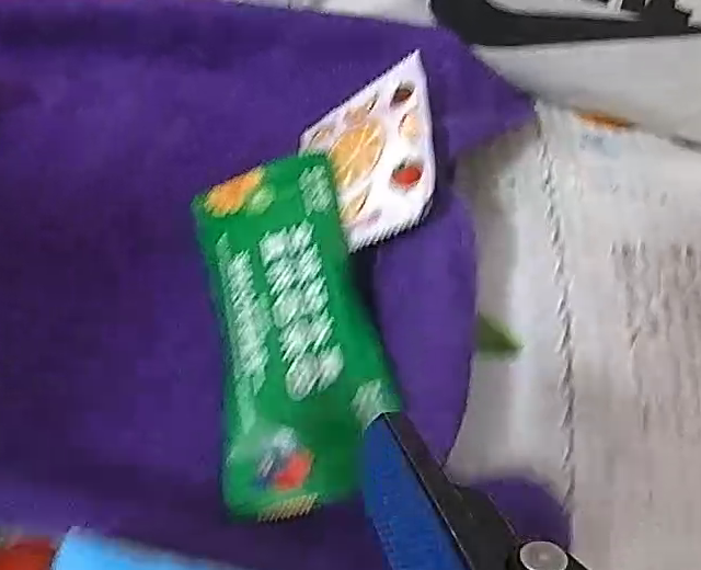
What's the z-distance of point 467,357 from the camera? -> 0.195 metres
What's the z-distance of point 3,561 from the camera? -> 0.184 metres
What's the z-distance of point 142,21 from the camera? -> 0.264 metres
What's the z-distance of point 399,486 from the camera? -> 0.104 metres
What's the z-distance of point 698,512 from the camera? -> 0.203 metres
What's the z-distance of point 556,117 from the camera? -> 0.282 metres
What's the camera's distance to point 440,364? -> 0.193 metres
